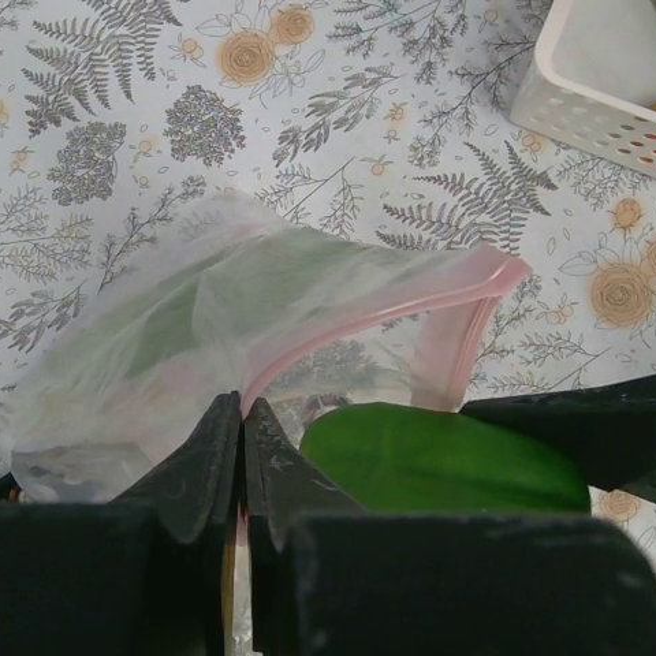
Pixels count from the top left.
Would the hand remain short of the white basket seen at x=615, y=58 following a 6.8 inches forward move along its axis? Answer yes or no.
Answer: yes
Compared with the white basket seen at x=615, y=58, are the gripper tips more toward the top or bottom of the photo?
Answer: bottom
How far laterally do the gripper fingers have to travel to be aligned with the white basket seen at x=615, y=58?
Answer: right by 10.0 inches
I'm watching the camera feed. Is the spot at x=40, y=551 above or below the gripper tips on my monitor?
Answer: below
